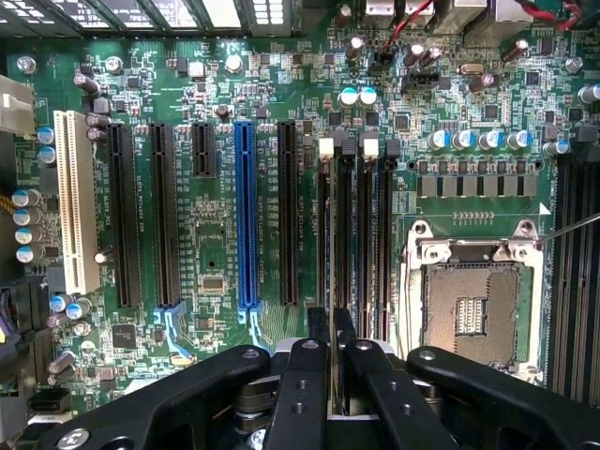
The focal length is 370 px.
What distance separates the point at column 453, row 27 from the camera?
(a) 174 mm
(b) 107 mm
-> (a) 174 mm
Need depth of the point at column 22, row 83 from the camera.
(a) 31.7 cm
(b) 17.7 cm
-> (b) 17.7 cm
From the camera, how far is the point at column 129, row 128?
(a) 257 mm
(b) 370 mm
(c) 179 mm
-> (c) 179 mm
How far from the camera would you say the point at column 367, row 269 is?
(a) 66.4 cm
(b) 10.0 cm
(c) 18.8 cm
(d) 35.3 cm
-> (c) 18.8 cm
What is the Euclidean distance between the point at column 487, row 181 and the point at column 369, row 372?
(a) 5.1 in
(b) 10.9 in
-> (a) 5.1 in
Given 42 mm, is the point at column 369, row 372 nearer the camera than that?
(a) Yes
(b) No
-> (b) No
